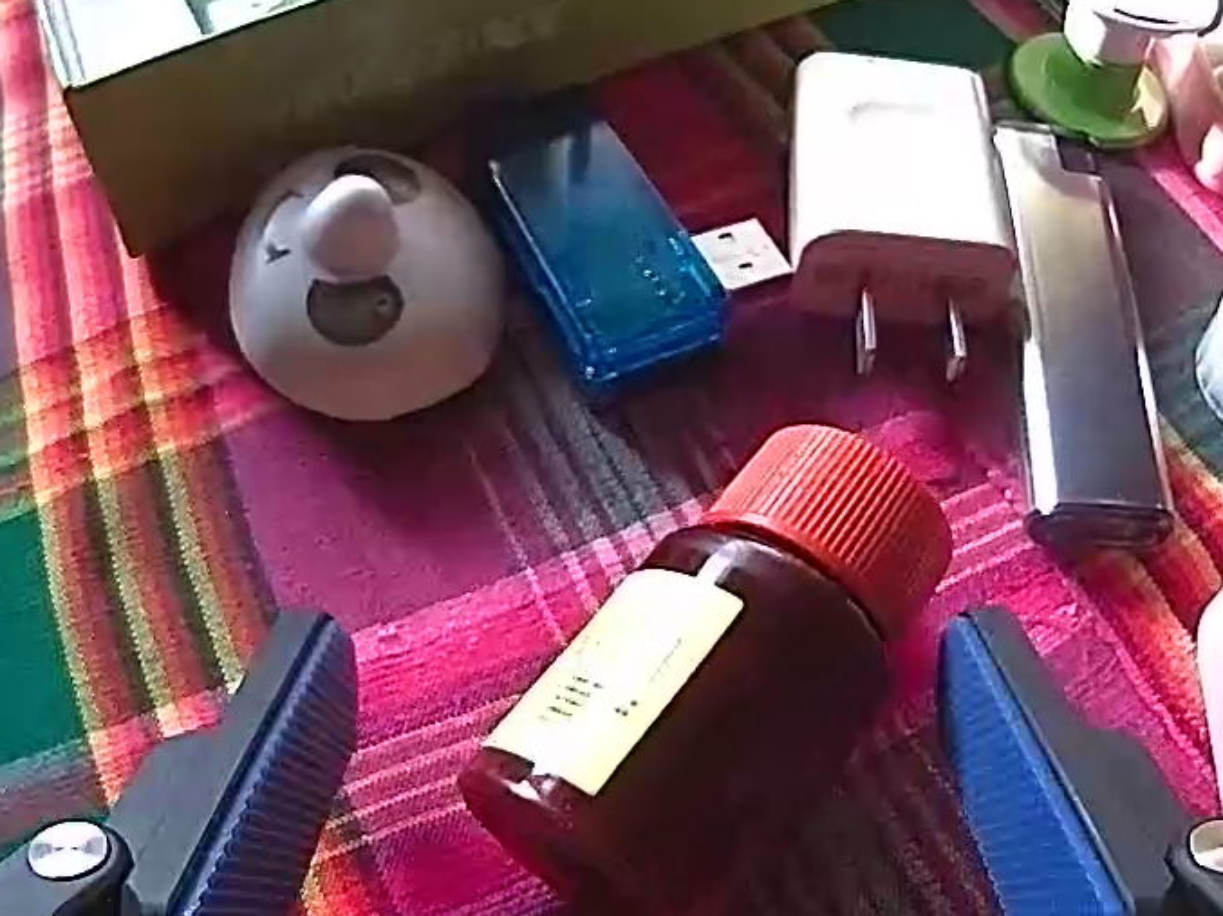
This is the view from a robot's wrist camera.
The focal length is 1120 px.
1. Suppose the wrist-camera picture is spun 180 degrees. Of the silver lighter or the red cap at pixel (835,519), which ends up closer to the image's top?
the red cap
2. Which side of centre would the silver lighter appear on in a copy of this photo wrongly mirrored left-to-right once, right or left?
left
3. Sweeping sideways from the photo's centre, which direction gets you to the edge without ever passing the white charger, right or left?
left
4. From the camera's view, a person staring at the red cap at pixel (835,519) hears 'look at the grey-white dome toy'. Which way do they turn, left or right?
left
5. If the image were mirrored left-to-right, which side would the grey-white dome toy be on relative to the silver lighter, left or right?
right
